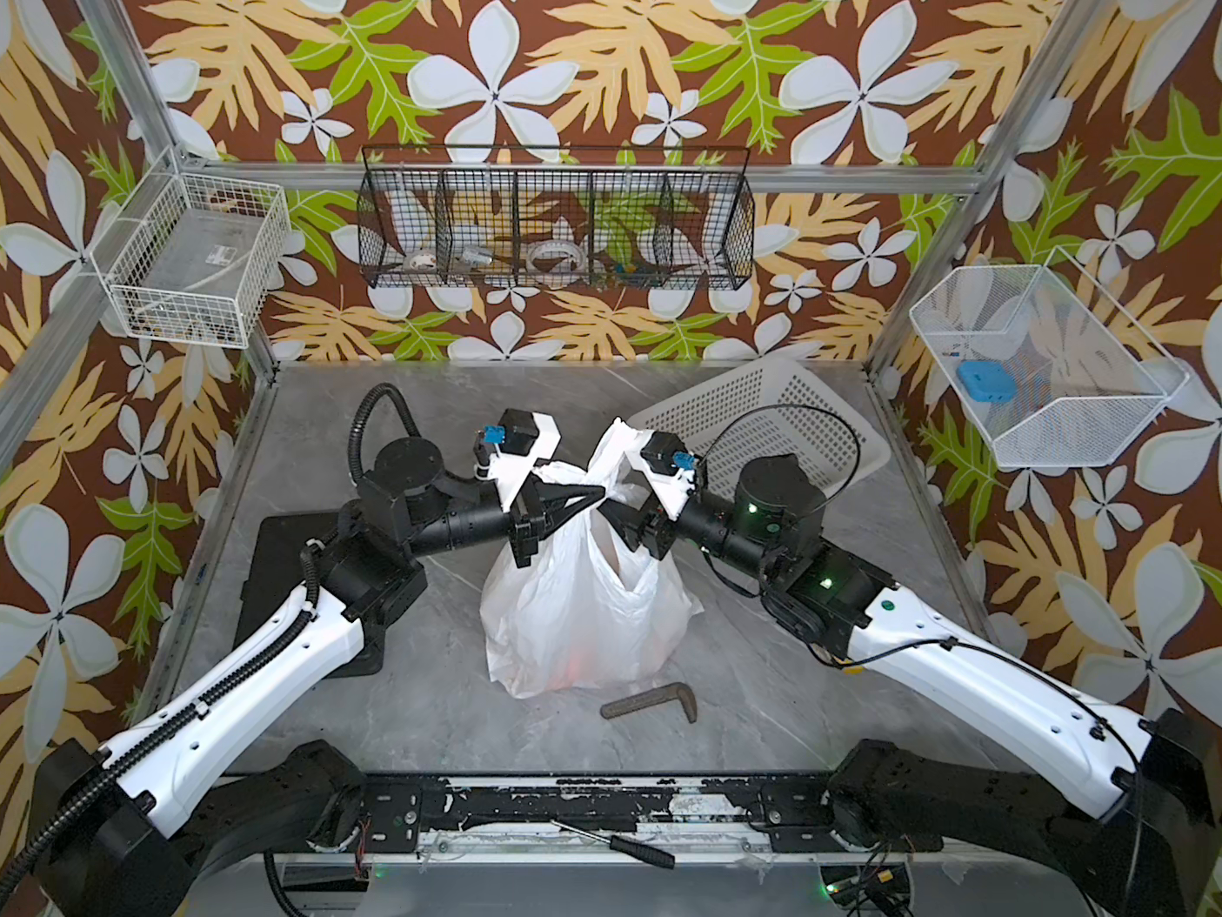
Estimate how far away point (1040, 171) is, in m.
0.867
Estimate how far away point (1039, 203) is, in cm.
86.3
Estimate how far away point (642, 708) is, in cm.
83.6
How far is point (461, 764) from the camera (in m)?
0.797
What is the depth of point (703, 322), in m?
1.205
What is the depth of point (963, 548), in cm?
101.8
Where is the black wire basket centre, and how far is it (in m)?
(475, 215), 1.009 m
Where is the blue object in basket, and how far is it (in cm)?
(986, 381), 84.1 cm
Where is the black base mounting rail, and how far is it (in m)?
(797, 800), 0.776 m
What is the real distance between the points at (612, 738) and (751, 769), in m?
0.174
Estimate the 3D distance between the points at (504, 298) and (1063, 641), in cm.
95.5
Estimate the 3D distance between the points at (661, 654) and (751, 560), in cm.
29.0
